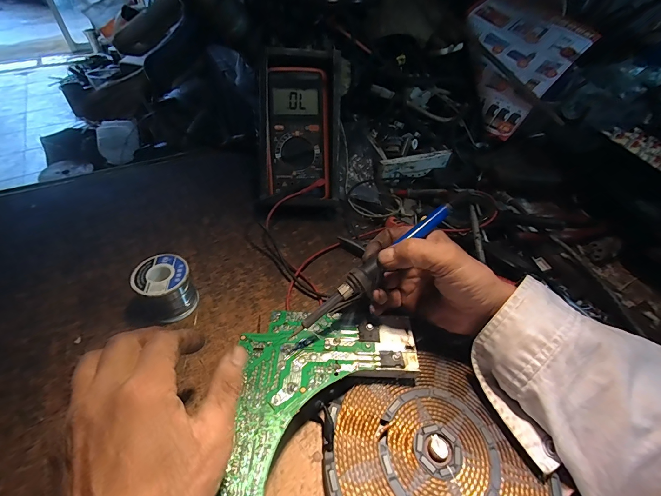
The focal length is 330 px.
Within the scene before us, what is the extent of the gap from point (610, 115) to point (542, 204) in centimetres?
28.9

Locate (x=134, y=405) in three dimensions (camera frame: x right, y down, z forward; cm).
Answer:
(-10.8, 8.7, 17.9)

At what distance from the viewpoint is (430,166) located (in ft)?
1.77

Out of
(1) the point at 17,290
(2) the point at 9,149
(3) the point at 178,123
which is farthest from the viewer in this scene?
(2) the point at 9,149

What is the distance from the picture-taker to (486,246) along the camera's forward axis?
0.42 m

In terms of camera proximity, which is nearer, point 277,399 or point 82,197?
point 277,399

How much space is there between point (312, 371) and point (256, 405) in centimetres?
5.3

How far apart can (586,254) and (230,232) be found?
0.46 metres

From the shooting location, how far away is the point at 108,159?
5.528ft

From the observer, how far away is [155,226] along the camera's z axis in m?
0.43

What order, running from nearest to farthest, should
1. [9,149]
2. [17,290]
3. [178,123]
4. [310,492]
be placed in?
1. [310,492]
2. [17,290]
3. [178,123]
4. [9,149]

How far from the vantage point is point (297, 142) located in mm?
448

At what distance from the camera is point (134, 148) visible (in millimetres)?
1721

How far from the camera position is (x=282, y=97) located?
1.442 ft

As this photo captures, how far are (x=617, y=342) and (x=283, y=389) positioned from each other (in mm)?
276

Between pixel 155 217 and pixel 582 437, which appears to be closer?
pixel 582 437

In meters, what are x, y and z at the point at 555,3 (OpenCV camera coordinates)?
(0.495, -0.538, 0.719)

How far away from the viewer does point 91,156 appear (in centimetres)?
179.3

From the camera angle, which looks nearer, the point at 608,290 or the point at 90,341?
the point at 90,341

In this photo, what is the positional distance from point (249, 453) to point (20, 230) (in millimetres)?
407

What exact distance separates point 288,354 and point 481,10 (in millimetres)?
758

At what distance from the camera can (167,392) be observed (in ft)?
0.63

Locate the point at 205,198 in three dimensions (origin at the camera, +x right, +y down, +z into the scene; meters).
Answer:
(-0.186, -0.073, 0.486)
